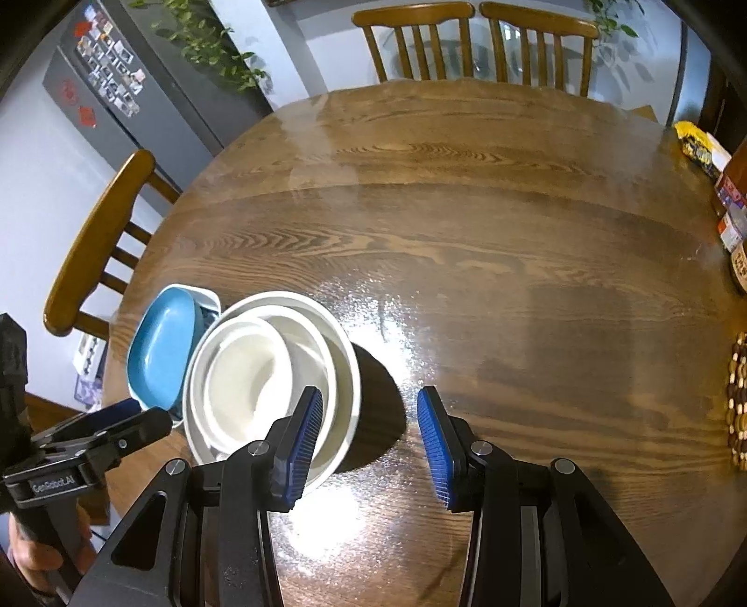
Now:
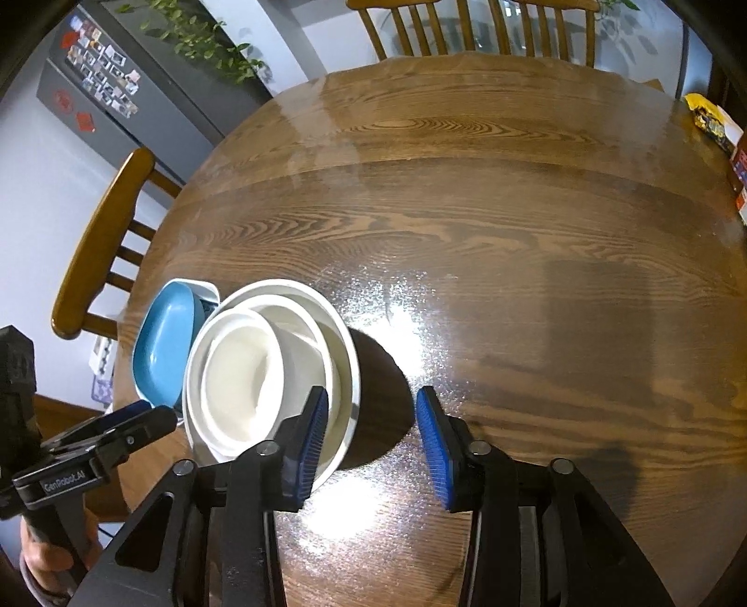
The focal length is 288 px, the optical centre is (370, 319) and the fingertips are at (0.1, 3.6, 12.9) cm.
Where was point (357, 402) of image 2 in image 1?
[357, 410]
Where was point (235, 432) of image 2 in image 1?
[236, 434]
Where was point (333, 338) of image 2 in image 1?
[334, 350]
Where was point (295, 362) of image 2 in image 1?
[300, 371]
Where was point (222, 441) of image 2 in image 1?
[226, 443]
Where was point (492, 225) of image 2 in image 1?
[483, 250]
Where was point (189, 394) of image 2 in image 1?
[193, 398]
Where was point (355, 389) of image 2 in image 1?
[356, 397]
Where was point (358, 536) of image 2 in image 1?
[350, 537]
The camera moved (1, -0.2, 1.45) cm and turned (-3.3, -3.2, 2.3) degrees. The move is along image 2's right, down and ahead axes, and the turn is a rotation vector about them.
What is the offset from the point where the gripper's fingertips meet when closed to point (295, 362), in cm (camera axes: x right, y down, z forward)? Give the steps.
In image 1: (300, 371)
Lens distortion: small
Corrected for the turn = (300, 371) rotated by (3.3, 3.2, -2.3) degrees = (319, 356)
Disparity in x = 319 - 295 = 24 px
Pixels from centre = 319 - 370 = -51 px
Depth = (focal length · move right - pixels from centre · move ahead) / disparity = (288 · 1 - (-51) · 1.45) / 24 = (288 - (-73.95)) / 24 = 361.95 / 24 = 15.1 cm
Right of the camera ≈ -4.1 cm
Down from the camera ≈ 2.3 cm
From the fingertips = (right, down, depth) - fingertips = (-4.1, 2.3, 15.1) - (0.1, 3.6, 12.9) = (-4.2, -1.3, 2.2) cm
Would the fingertips close on that exact spot? no
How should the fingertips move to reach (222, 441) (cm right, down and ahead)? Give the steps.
In image 1: (226, 443)
Lens distortion: noticeable, but triangulation still works here
Corrected for the turn = (226, 443) rotated by (3.3, 3.2, -2.3) degrees = (253, 426)
Disparity in x = 253 - 222 = 31 px
Pixels from centre = 253 - 370 = -117 px
Depth = (focal length · move right - pixels from centre · move ahead) / disparity = (288 · 1 - (-117) · 1.45) / 31 = (288 - (-169.65)) / 31 = 457.65 / 31 = 14.8 cm
Right of the camera ≈ -9.0 cm
Down from the camera ≈ 7.4 cm
From the fingertips = (right, down, depth) - fingertips = (-9.0, 7.4, 14.8) - (0.1, 3.6, 12.9) = (-9.1, 3.8, 1.9) cm
Would the fingertips close on that exact spot? no
